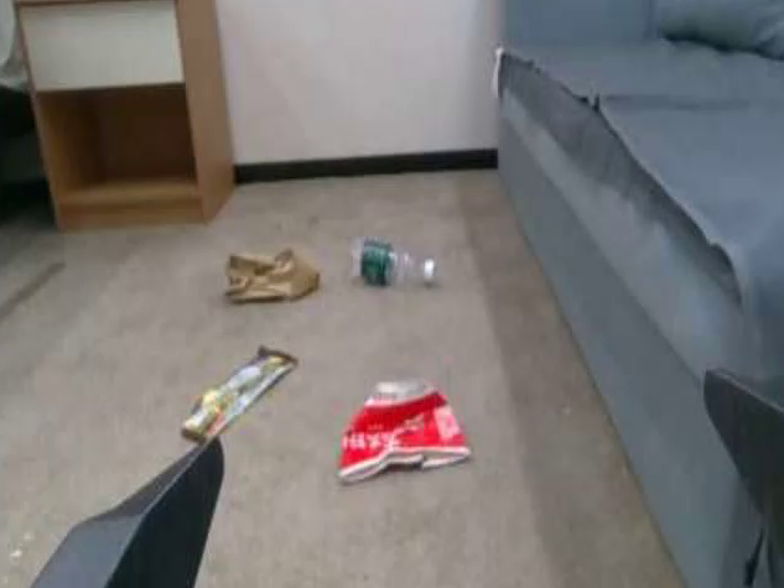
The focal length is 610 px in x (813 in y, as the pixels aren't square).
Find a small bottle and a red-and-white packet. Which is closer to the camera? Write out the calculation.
Small bottle: at (380, 265), depth: about 118.2 cm
Red-and-white packet: at (405, 428), depth: about 77.8 cm
Compare the depths: 77.8 < 118.2
Closer to the camera: red-and-white packet
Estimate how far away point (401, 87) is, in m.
1.794
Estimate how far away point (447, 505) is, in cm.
70.0
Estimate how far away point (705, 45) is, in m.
1.241
